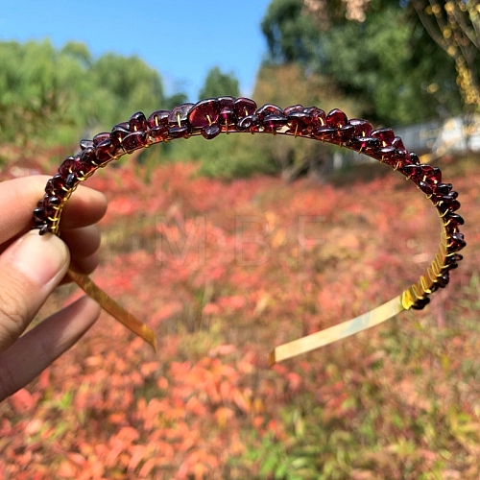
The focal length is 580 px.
The point at [25, 245] is at a depth of 20.8 cm.
Along the camera's viewing axis, the point at [0, 204] is 21.1 cm out.
The image puts the dark red bead at [204, 113] at a depth of 17.3 cm.
The estimated depth of the garnet headband at [264, 124] from the camera is 17.5 cm.
The point at [47, 271] sits 20.8 cm from the camera.
The camera is separated from the point at [2, 360] by 23.4 cm.
distance from the garnet headband at [264, 124] to the dark red bead at [204, 113] is roughly 1.8 cm
